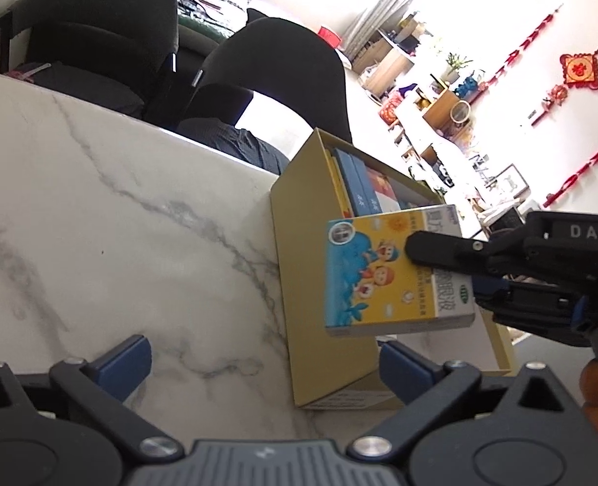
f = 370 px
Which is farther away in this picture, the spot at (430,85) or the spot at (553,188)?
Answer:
spot at (430,85)
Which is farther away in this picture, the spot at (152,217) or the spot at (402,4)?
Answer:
spot at (402,4)
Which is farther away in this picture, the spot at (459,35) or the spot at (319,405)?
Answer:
spot at (459,35)
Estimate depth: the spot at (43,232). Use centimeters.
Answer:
26
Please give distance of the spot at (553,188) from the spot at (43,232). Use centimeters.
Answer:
279
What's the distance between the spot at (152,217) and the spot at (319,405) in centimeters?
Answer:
24
